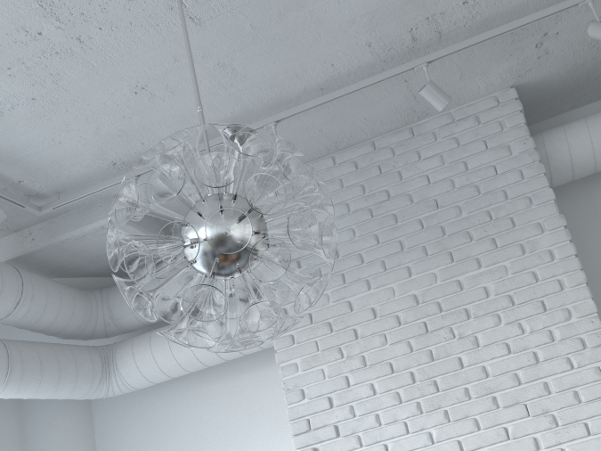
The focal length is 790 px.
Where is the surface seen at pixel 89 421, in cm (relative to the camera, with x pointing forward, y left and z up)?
(523, 136, -126)

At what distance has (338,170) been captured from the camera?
4457 millimetres

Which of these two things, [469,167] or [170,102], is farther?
[469,167]

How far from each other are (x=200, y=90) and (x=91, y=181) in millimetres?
945

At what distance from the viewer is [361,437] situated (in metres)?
4.01

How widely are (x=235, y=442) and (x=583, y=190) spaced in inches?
101

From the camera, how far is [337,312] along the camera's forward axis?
13.9ft

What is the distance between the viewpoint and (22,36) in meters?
3.04

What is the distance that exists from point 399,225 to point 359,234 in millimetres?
226

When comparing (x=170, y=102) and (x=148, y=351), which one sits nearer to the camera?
(x=170, y=102)

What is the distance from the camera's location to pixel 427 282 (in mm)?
4097

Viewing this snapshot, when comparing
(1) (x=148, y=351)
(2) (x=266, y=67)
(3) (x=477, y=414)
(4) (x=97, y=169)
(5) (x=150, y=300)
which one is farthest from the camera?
(1) (x=148, y=351)

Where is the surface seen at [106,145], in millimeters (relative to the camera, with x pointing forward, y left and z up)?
(3913, 953, 393)

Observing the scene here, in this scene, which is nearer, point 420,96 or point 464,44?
point 464,44

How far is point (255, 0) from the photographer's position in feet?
10.3

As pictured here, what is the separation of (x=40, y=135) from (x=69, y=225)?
87 centimetres

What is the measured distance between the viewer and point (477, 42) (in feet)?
11.8

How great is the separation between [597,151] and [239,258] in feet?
9.38

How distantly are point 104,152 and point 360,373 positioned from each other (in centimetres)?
171

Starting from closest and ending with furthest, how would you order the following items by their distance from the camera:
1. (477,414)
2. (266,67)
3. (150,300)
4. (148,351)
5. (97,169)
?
1. (150,300)
2. (266,67)
3. (477,414)
4. (97,169)
5. (148,351)

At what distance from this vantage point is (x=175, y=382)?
5.12 meters

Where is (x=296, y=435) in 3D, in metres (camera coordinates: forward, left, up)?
(4.13, 0.02, -1.08)

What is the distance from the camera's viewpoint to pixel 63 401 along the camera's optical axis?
517cm
